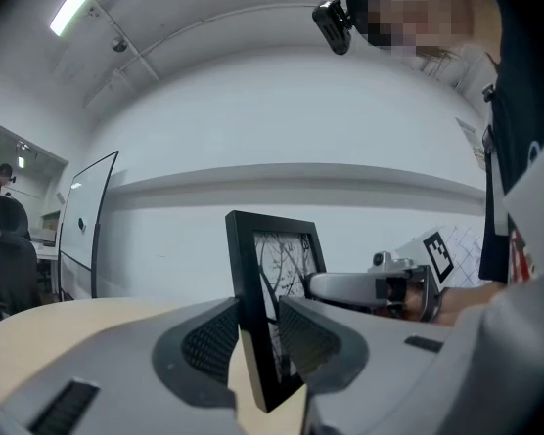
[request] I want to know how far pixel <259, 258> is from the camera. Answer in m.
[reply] 0.118 metres
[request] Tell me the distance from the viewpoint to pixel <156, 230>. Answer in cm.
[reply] 86.3 centimetres
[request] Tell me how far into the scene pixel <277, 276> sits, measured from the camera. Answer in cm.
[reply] 12.2 centimetres
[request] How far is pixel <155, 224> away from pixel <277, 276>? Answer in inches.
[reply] 44.5 inches
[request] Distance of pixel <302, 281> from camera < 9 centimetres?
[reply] nope
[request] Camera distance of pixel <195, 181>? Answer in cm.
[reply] 84.4 centimetres
